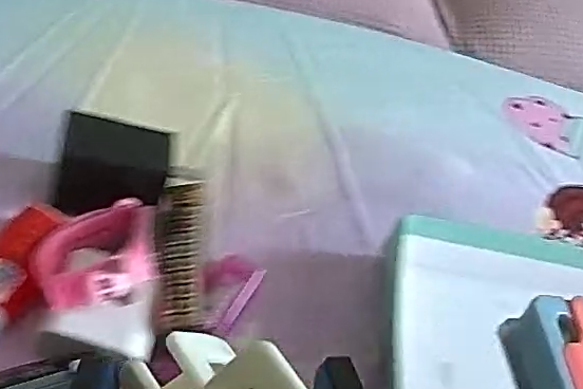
Horizontal move in the image needed to bring the brown comb at pixel (182, 251) to the red tube at pixel (7, 272): left.
Which way the pink toy at pixel (97, 266) moves to reach the red tube at pixel (7, 272), left or right in the image: left.
Moving the red tube at pixel (7, 272) over to the black box at pixel (113, 155) requires a horizontal shift in the frame to the right.
